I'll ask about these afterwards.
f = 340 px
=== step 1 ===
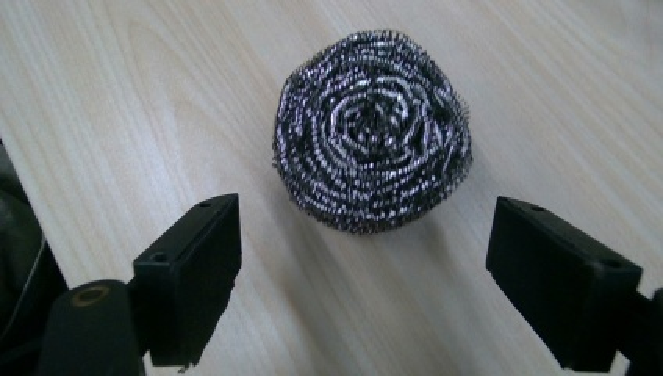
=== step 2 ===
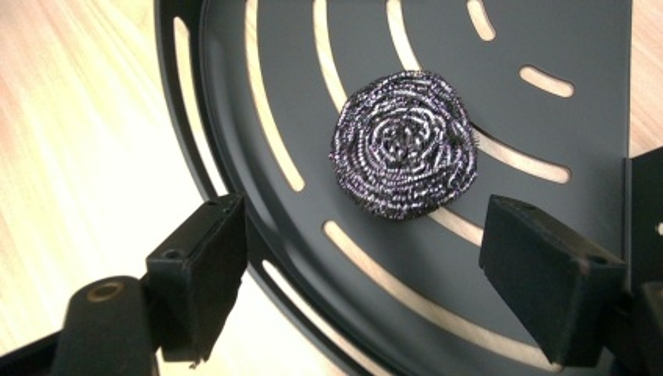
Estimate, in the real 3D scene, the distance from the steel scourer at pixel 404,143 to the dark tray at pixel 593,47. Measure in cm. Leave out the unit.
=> 11.2
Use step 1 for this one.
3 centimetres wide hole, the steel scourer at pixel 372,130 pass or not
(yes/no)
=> No.
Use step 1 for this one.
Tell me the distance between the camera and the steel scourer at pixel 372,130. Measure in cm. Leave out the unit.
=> 9.2
